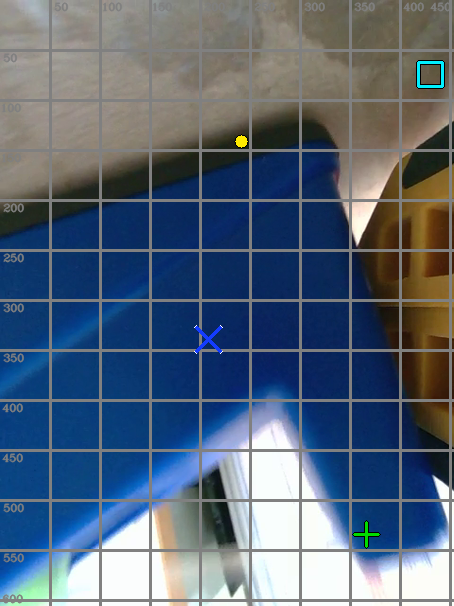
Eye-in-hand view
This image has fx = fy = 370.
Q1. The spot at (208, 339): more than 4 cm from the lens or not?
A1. Yes.

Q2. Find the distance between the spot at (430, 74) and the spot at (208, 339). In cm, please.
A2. 6.0

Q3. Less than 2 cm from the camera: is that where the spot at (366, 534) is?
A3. No.

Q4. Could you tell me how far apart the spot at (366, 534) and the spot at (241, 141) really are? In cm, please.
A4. 6.3

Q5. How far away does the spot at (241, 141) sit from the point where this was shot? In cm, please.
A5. 6.6

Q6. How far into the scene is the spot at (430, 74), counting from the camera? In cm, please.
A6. 6.4

